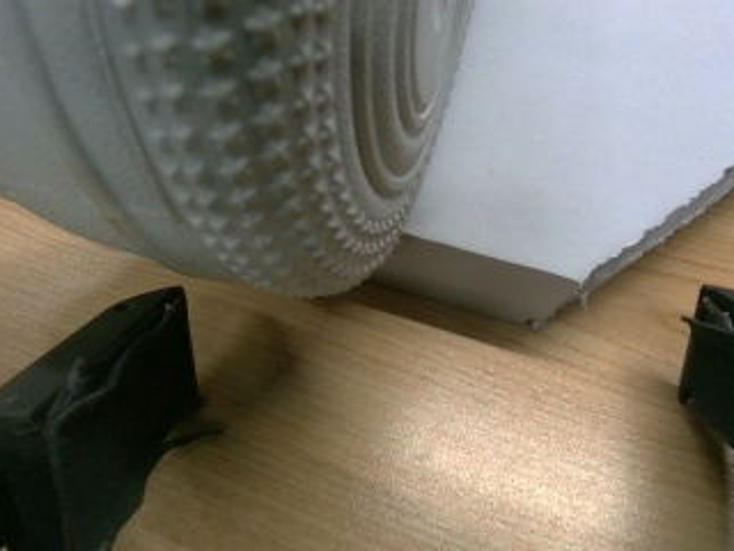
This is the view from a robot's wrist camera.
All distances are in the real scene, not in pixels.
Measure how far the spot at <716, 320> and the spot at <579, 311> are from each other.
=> 1.3 inches
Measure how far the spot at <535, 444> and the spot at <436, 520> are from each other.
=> 0.9 inches
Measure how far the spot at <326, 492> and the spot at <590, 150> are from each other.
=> 3.6 inches
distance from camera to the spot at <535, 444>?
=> 3.7 inches
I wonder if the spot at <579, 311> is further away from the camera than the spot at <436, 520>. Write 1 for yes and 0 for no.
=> 1
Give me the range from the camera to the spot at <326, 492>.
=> 3.6 inches
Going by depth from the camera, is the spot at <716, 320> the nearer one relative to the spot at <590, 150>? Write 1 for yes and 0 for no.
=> 1
